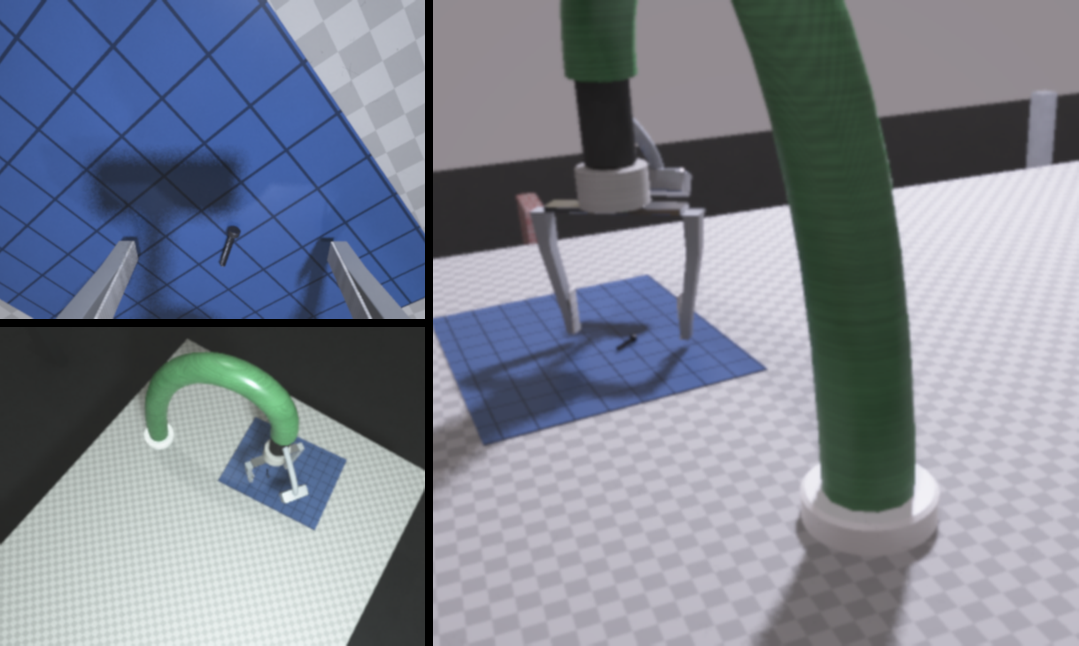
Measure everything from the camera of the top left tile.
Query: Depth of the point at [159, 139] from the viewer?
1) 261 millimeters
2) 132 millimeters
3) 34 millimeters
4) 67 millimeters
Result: 2) 132 millimeters
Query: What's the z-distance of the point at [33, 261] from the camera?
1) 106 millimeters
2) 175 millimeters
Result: 2) 175 millimeters
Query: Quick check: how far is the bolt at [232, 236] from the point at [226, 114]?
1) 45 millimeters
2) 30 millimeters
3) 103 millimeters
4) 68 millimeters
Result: 4) 68 millimeters
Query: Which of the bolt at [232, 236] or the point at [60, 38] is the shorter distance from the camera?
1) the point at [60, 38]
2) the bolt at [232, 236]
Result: 1) the point at [60, 38]
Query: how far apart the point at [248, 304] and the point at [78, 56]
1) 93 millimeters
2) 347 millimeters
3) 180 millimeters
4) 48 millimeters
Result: 3) 180 millimeters
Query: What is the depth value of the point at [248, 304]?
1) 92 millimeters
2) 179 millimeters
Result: 2) 179 millimeters
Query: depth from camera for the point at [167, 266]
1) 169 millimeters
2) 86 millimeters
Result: 1) 169 millimeters
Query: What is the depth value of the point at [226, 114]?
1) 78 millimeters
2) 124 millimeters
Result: 2) 124 millimeters
